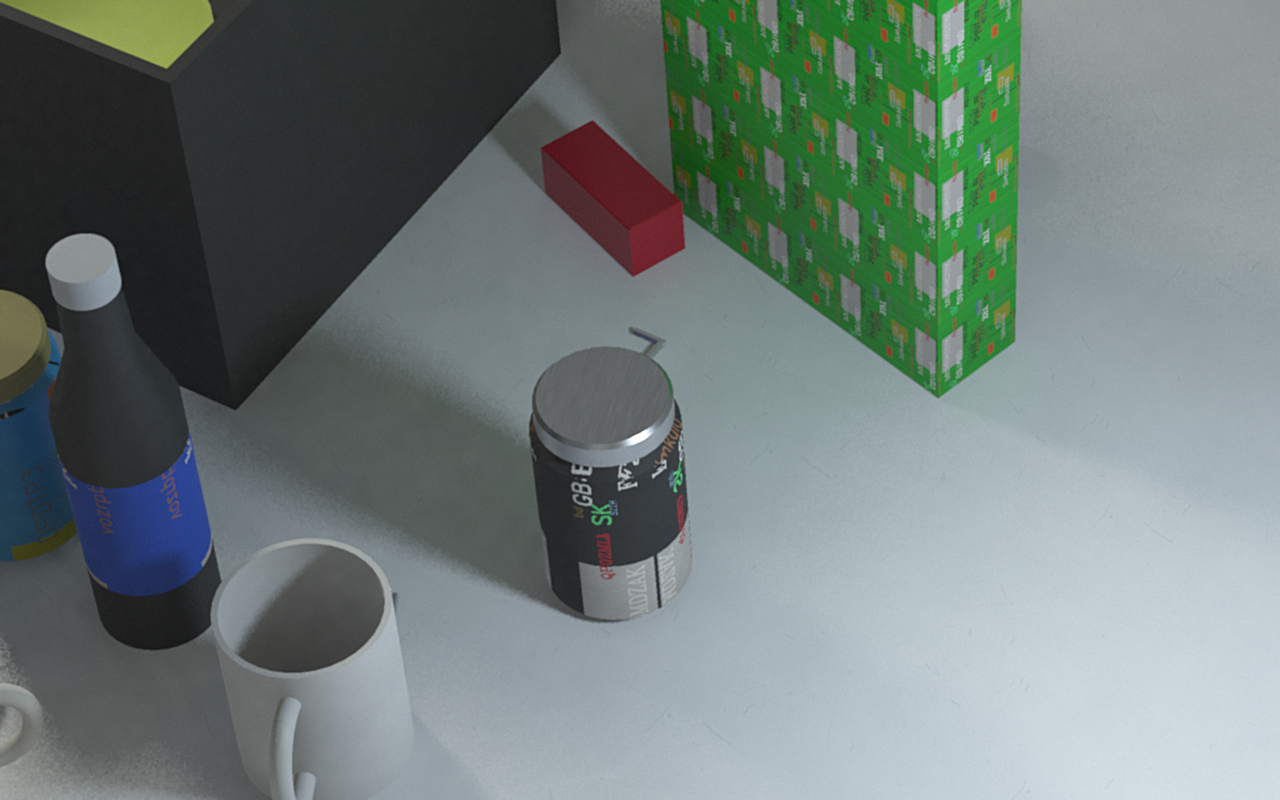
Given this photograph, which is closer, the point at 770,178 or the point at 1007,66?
the point at 1007,66

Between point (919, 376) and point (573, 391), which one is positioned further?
point (919, 376)

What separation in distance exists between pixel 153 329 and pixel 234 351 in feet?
0.148

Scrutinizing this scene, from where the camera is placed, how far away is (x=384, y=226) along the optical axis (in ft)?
6.405

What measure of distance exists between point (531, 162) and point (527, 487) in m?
0.229

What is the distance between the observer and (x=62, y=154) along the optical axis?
5.963 feet

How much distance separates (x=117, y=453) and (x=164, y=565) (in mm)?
81

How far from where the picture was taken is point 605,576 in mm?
1752

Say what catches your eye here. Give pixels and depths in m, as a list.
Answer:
- jar (610, 483): 1.704 m
- mug (324, 710): 1.665 m

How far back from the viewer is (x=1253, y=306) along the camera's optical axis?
1.896 m

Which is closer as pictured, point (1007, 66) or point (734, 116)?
point (1007, 66)

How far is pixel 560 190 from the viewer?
1.961 meters

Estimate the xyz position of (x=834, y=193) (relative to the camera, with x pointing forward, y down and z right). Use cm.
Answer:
(183.5, -10.0, 9.4)

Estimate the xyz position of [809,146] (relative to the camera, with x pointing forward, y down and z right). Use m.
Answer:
(1.829, -0.122, 0.082)

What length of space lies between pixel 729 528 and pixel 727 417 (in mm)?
72

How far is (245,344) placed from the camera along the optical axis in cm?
187.2

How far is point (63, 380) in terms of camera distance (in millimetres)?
1679

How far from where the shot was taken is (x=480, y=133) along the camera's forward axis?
2.007 m
